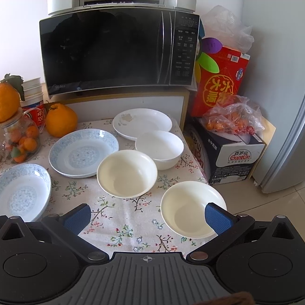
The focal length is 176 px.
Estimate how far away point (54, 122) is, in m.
0.430
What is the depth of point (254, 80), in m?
0.643
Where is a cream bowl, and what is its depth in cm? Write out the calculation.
Position in the image: (127, 173)
Edge pixels: (96, 174), (157, 174)
Size in the image = 157 - 96 = 61 px
Actual size ≈ 11.7 cm
Depth = focal length · actual size / size in the image = 176 · 11.7 / 61 = 33.8 cm
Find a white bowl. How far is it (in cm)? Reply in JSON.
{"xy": [160, 147], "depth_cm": 44.4}
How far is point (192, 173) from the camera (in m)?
0.392
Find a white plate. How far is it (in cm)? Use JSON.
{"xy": [142, 123], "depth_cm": 54.4}
